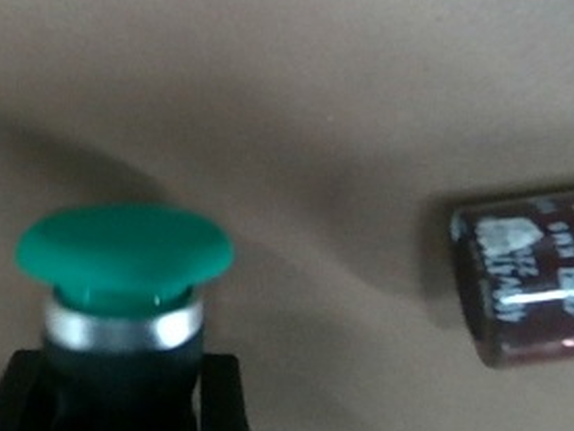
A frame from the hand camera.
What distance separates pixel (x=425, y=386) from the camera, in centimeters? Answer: about 17.9 cm
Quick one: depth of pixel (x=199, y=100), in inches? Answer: about 6.0 in
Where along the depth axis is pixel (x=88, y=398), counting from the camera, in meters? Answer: about 0.138 m
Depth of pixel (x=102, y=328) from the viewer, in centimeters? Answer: about 13.4 cm
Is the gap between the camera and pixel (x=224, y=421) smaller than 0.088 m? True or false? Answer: false
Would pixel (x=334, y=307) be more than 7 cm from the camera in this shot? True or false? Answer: true
